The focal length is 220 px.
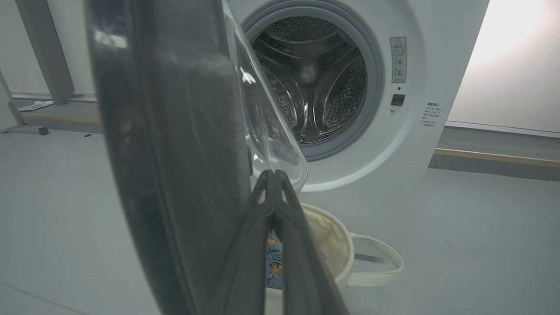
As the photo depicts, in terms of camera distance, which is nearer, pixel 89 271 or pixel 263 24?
pixel 263 24

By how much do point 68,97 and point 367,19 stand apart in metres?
2.281

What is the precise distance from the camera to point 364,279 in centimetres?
40.8

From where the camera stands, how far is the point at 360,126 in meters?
0.476

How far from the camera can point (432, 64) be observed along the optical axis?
1.246 ft

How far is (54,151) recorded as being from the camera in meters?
1.247

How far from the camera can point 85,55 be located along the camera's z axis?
1.540 m

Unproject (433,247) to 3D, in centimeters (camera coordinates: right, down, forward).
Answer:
(53.1, 31.7, 71.0)

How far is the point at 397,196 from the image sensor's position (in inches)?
20.51

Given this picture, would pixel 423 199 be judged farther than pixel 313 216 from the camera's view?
Yes

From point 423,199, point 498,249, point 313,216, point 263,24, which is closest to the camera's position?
point 263,24

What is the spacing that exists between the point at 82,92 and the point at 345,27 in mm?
2188

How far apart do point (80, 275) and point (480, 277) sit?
117.8 cm

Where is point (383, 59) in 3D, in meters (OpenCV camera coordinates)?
(0.207, -0.184, 0.409)

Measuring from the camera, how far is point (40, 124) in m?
1.485

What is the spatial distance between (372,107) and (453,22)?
19.2 centimetres

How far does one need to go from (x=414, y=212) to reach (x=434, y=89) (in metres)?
0.625

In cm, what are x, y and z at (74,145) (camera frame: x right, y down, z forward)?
(-127.7, -5.9, 131.5)

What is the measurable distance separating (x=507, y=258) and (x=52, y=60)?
9.094 feet

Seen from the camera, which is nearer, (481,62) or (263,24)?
(263,24)

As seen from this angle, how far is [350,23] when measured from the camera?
389mm

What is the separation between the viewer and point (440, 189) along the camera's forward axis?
100.9cm

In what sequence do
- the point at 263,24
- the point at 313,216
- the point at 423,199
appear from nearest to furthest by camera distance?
1. the point at 263,24
2. the point at 313,216
3. the point at 423,199
